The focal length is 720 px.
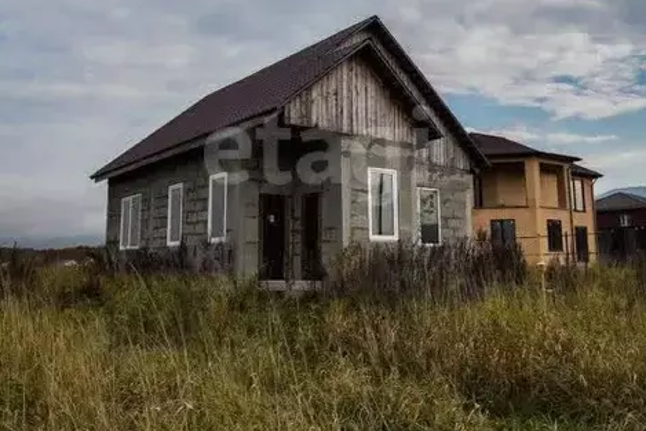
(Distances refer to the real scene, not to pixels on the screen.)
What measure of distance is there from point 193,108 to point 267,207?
7.70 m

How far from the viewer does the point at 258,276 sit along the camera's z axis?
41.9 feet

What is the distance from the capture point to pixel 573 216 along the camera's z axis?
3295cm

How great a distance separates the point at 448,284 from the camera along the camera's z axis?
9739 millimetres

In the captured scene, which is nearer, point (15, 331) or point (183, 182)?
point (15, 331)

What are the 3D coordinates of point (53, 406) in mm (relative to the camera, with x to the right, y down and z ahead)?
(-1737, 1220, 4719)

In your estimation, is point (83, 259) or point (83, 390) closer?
point (83, 390)

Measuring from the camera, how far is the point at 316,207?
15.5 meters

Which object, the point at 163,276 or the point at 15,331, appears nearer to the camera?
the point at 15,331

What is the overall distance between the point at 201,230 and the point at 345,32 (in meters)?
5.33

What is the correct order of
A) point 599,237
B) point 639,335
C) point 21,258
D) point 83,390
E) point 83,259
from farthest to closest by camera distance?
point 599,237
point 83,259
point 21,258
point 639,335
point 83,390

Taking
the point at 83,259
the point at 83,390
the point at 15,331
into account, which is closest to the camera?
the point at 83,390

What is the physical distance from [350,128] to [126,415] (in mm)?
10780

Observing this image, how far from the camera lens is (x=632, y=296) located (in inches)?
430

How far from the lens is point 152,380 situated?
5424 mm

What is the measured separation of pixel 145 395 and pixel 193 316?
374 cm

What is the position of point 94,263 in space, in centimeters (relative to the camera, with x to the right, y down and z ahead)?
(-480, 99, 1516)

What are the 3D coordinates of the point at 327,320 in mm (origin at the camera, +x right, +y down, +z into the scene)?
(43, 1188, 8387)

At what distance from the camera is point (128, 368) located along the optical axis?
18.9 ft

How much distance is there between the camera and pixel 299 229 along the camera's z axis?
15.4 metres

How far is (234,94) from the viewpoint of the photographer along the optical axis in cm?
1870

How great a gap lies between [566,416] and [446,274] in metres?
4.00

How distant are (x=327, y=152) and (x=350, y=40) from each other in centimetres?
237
